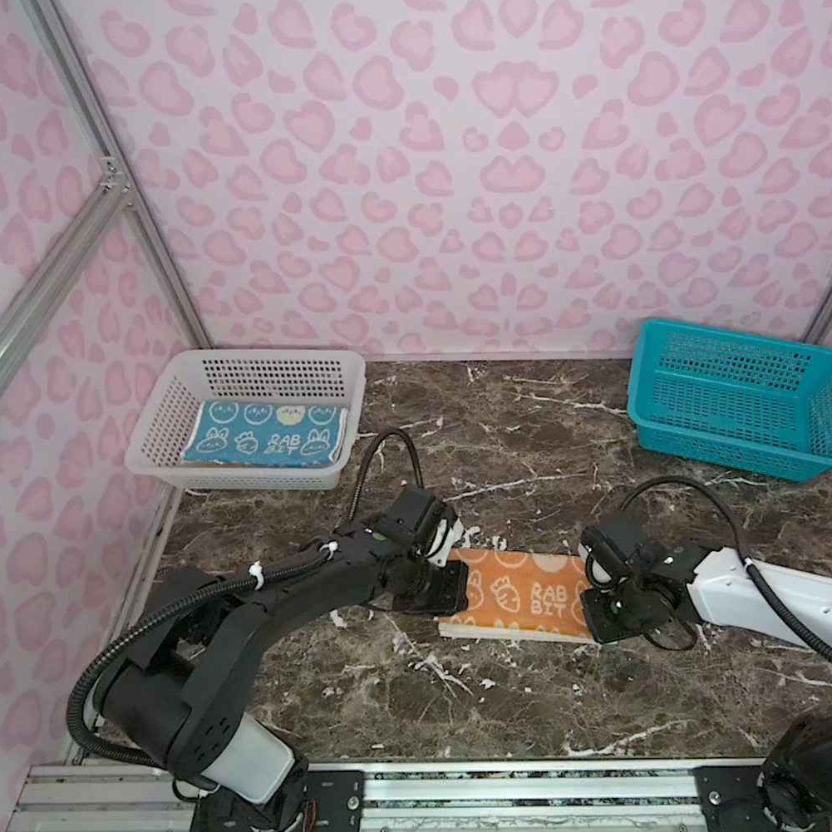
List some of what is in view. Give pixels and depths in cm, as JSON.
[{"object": "teal patterned towel", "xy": [221, 431], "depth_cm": 107.1}, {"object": "white plastic basket", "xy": [270, 417], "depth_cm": 108.7}]
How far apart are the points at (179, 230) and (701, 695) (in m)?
1.075
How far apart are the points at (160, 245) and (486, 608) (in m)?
0.791
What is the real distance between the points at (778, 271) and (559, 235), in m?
0.410
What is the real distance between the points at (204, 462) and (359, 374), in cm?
29.2
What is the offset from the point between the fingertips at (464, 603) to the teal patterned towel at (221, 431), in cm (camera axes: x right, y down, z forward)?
-42.2, -23.9, 18.5
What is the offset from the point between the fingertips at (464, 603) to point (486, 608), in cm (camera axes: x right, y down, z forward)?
3.2, 0.6, 0.2
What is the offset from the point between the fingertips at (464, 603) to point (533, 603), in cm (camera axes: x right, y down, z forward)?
9.9, 0.3, 1.0
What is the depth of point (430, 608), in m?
0.790
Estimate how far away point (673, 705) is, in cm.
82.4
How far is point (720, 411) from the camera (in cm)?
114.8
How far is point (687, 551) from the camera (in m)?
0.652
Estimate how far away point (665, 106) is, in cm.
90.5
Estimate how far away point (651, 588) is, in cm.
64.4
